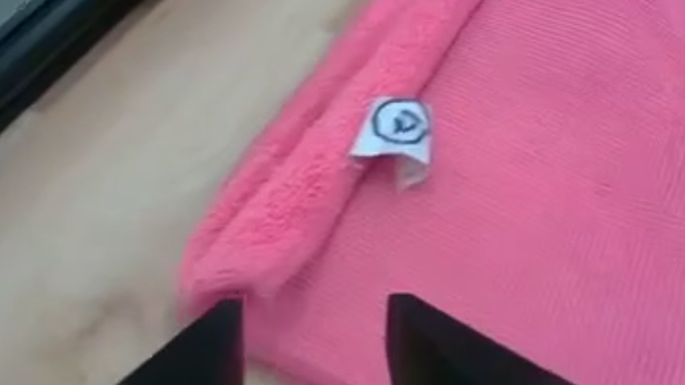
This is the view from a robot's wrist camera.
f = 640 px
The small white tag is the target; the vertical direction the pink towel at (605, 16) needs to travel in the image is down.
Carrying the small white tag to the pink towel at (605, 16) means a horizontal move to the right in the frame.
